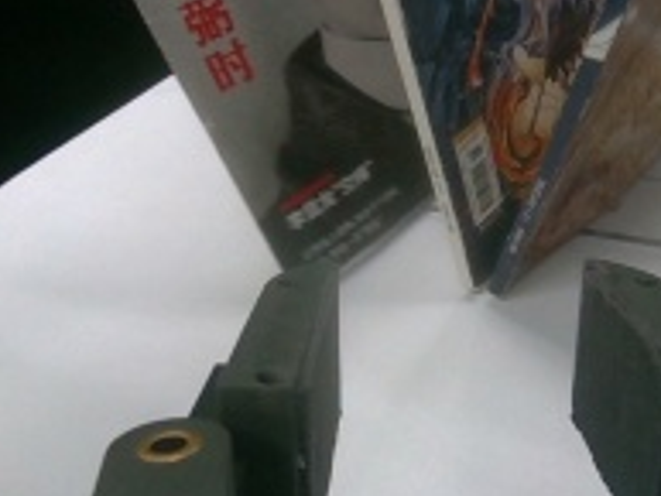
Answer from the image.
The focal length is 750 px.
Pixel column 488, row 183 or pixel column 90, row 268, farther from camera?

pixel column 90, row 268

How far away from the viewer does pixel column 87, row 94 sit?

about 148.5 cm

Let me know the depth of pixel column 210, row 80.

about 29.3 cm

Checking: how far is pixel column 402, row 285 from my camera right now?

about 32.4 cm

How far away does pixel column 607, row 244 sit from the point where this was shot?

about 30.6 cm

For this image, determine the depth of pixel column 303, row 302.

about 9.2 cm

